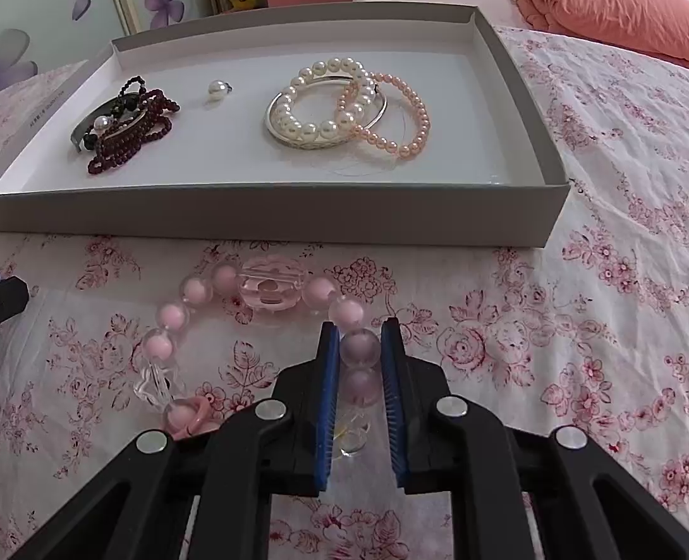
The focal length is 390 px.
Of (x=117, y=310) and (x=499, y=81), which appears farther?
(x=499, y=81)

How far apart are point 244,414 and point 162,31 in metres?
0.331

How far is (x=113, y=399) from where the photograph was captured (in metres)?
0.123

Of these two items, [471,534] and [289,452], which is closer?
[471,534]

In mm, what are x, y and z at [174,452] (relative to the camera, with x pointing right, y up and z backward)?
(-35, -36, -69)

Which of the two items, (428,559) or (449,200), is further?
(449,200)

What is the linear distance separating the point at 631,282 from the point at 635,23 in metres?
1.067

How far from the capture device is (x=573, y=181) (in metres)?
0.164

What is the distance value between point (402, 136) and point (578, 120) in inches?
4.45

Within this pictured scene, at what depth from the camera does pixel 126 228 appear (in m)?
0.158

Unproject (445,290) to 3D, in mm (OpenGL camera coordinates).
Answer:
(37, -4, -139)

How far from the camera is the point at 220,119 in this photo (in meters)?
0.212

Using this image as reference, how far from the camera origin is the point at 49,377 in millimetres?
128

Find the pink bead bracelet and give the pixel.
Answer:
(208,294)

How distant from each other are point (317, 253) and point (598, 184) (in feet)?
0.467

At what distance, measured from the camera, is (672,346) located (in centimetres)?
11.2

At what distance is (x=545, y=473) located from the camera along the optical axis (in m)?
0.064

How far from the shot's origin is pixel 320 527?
0.323ft
